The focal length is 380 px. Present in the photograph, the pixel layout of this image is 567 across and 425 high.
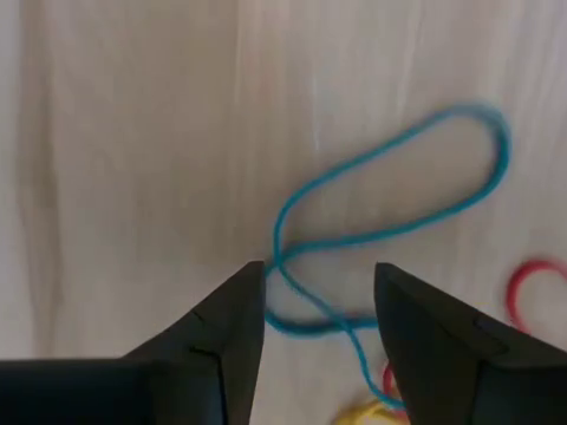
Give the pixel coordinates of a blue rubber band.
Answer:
[379, 224]

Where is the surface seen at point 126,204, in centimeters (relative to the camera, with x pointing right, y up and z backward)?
(-4.4, 0.2, -10.7)

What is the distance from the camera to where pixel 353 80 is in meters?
0.102

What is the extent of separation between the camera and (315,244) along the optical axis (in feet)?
0.374

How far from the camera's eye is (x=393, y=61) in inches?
3.98

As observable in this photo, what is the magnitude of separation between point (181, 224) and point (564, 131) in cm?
11.3

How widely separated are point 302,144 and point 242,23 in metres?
0.034

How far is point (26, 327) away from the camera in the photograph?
0.116 meters

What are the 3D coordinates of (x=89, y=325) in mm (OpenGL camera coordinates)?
(-60, -35, -117)

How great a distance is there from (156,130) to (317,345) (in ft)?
0.268

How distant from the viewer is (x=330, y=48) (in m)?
0.099

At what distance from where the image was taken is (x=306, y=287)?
0.118 m

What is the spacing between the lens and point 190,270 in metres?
0.114

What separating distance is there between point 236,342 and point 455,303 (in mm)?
46

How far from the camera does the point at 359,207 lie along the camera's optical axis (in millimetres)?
111
